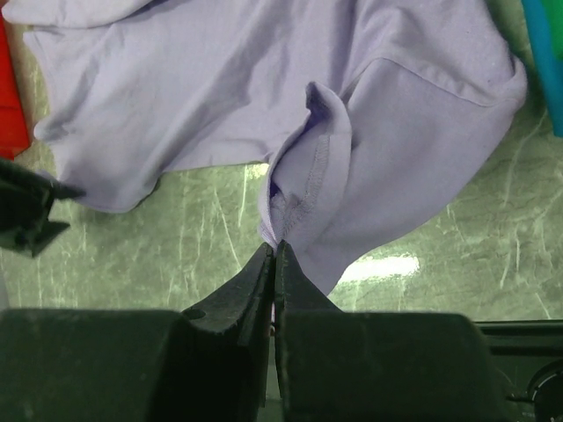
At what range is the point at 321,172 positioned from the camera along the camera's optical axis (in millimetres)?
196

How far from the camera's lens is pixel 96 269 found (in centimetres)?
49.0

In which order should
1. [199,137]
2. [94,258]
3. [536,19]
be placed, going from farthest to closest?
[94,258], [199,137], [536,19]

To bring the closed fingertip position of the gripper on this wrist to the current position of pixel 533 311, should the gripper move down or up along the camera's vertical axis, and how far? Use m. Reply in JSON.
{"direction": "down", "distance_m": 0.050}

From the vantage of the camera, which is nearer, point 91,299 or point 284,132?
point 284,132

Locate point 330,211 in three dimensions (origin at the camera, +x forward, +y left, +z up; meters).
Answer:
(0.190, -0.023, -0.001)

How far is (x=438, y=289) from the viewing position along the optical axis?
0.256m

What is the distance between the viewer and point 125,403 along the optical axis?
2.9cm

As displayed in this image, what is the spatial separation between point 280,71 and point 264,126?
4.9 cm

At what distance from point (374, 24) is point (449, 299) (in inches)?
8.10

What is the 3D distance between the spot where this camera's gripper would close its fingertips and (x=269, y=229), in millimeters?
11

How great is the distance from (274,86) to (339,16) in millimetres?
81

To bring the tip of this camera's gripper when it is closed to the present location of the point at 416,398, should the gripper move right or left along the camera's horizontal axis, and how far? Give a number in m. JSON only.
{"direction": "right", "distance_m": 0.016}

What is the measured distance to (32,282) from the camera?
600mm

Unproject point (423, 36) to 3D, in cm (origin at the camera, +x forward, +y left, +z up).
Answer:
(22.8, -9.0, 11.5)

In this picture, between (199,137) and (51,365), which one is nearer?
(51,365)

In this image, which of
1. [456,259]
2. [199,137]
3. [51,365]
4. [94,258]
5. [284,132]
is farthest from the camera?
[94,258]

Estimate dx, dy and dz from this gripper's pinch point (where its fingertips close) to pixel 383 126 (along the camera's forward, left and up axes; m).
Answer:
(0.076, -0.067, 0.072)

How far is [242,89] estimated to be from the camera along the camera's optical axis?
0.313 metres

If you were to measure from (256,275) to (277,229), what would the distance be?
5.3 cm

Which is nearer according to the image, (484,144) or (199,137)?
(484,144)

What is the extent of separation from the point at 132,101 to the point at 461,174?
1.209 ft

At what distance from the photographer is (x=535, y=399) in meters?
0.213

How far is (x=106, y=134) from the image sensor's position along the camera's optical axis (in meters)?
0.440

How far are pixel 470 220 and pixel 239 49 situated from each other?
22.4 cm

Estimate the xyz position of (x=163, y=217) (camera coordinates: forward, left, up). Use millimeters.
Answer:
(404, 147, -10)

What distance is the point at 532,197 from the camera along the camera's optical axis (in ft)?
0.724
